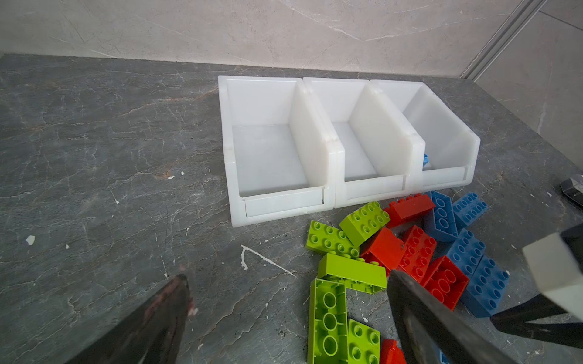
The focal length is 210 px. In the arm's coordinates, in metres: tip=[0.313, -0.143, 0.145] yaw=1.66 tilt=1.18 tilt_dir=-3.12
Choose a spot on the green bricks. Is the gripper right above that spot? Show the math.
Green bricks: at (349, 271)
Where the gripper would land: (267, 327)
Error right in the image ≈ 0.079 m
Error up in the image ≈ 0.042 m
Image right, in the arm's axes = (cos(yaw), sin(yaw)) = (cos(1.66), sin(1.66)) = (-0.089, 0.996)
Image up, in the arm's axes = (-sin(yaw), cos(yaw)) = (-0.996, -0.089)
Move = error right × image right + error up × image up = 0.079 × (-0.089, 0.996) + 0.042 × (-0.996, -0.089) = (-0.049, 0.075) m
New position = tip + move = (0.313, -0.143) + (-0.049, 0.075) = (0.264, -0.068) m
Length of the move = √((-0.049)² + 0.075²) = 0.090 m
Lined up (within 0.02 m)? 0.090 ≥ 0.02, so no
